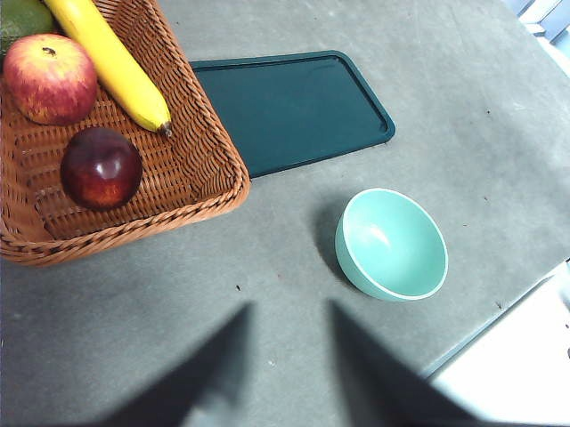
Which direction, right or left, in the camera's frame, would you tell someone to slide the gripper so it sits level with the dark maroon plum side to side?
(1) right (2) left
-> (2)
Suppose the dark maroon plum gets nudged to the left in the picture; would it end up more centred?
(1) yes (2) no
-> (2)
To tow the red-and-yellow apple toward the nearer side edge of the picture, do you pull it right?
(1) no (2) yes
-> (1)
